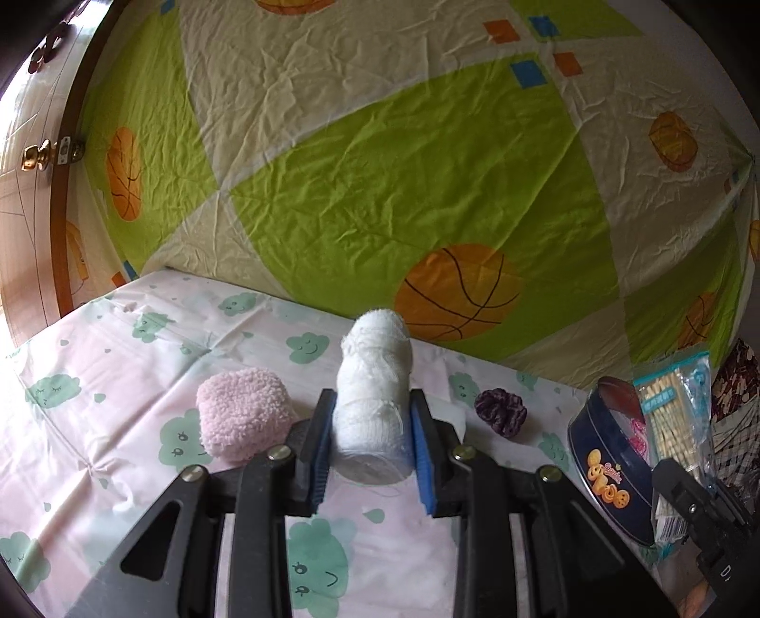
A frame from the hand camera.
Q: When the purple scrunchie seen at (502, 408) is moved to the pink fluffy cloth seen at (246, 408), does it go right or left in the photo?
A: left
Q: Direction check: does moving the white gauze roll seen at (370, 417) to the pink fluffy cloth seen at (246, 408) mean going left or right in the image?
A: left
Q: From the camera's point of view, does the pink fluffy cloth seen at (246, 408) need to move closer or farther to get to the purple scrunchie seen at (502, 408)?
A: farther
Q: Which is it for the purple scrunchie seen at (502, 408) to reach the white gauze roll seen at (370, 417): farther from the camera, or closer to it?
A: closer
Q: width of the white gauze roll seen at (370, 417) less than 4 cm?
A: yes
